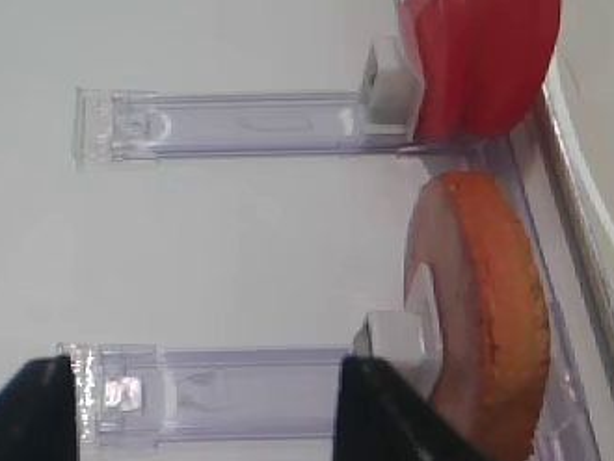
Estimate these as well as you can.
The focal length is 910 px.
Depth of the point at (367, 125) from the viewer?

402 millimeters

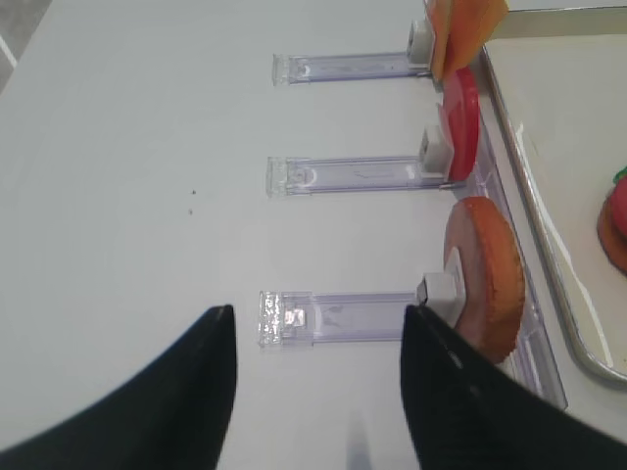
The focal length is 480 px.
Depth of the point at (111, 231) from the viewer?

382 millimeters

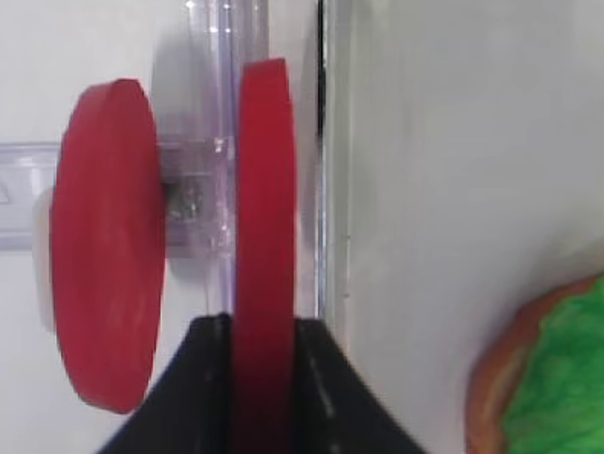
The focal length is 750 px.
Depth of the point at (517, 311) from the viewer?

244 millimeters

